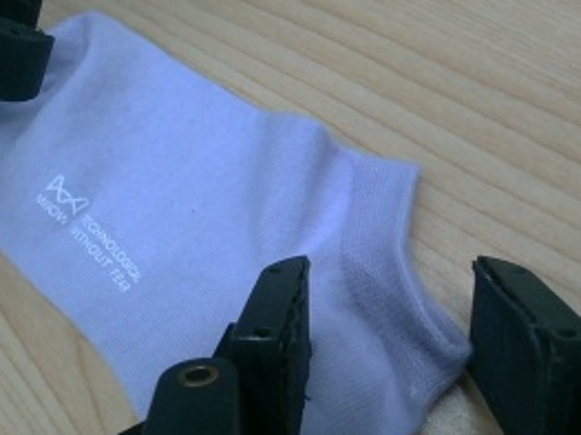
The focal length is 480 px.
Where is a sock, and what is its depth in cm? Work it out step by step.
Location: (144, 186)
Opposite edges: (97, 348), (341, 144)
Size in pixels = √((341 − 97)² + (348 − 144)²) = 318 px
True size ≈ 8.5 cm
Distance = focal length × true size ÷ size in pixels = 480 × 8.5 ÷ 318 = 12.8 cm
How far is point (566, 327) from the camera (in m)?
0.068
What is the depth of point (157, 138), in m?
0.149
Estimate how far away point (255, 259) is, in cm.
10.7
